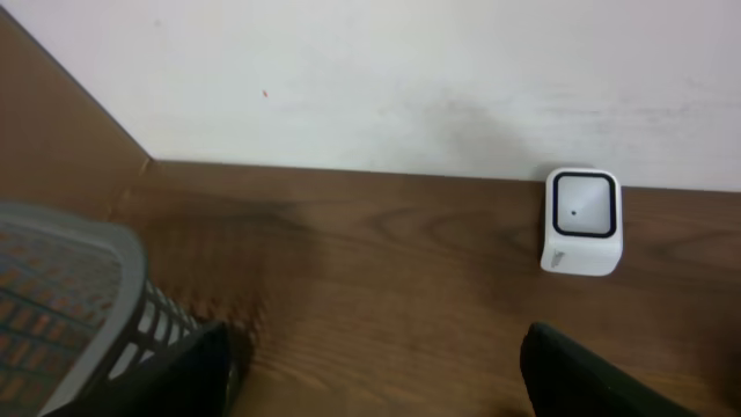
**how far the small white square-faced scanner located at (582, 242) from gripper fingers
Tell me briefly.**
Estimated at 17.5 inches.

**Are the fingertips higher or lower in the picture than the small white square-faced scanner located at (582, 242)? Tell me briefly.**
In the picture, the fingertips appear lower than the small white square-faced scanner located at (582, 242).

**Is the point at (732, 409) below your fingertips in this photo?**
Yes.

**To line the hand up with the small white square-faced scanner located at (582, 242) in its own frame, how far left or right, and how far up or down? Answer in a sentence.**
Shift 10.1 inches right and 6.6 inches down.

